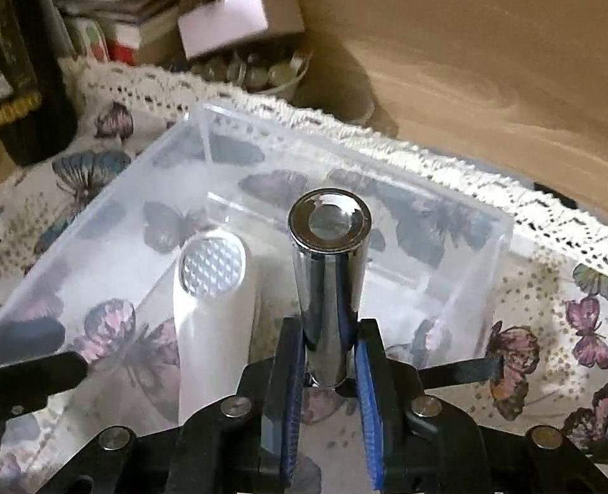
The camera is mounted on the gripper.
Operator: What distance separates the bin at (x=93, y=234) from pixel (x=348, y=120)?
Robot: approx 22 centimetres
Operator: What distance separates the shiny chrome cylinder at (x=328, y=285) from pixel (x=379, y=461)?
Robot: approx 4 centimetres
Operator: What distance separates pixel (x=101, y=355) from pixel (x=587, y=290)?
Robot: approx 30 centimetres
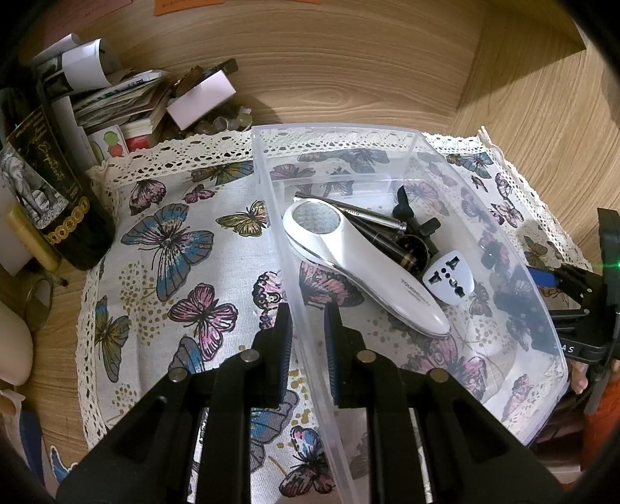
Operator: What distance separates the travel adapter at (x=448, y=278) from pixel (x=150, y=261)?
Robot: approx 23 centimetres
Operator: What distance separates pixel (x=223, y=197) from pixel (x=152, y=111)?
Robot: approx 12 centimetres
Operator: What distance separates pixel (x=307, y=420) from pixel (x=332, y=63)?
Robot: approx 39 centimetres
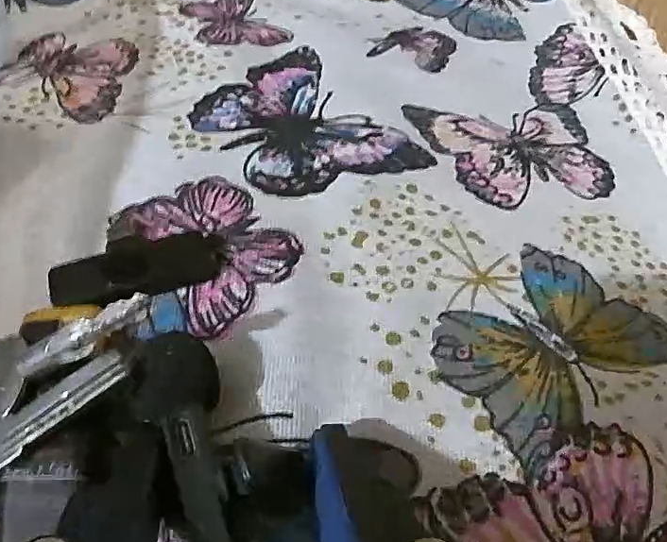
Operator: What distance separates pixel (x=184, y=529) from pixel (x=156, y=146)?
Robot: approx 12 centimetres
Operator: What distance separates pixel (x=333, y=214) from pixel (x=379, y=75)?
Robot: approx 8 centimetres
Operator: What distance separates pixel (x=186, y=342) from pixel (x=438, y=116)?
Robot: approx 13 centimetres
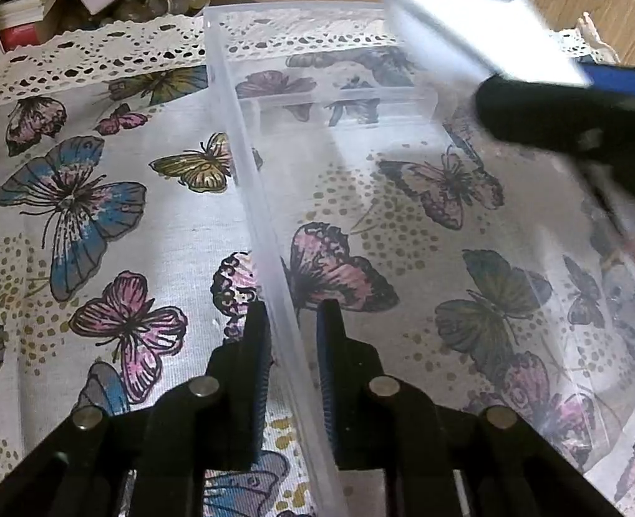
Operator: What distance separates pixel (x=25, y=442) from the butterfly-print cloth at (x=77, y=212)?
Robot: approx 11 centimetres
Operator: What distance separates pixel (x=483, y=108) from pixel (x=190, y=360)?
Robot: approx 13 centimetres
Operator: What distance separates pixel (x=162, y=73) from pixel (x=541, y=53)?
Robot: approx 21 centimetres
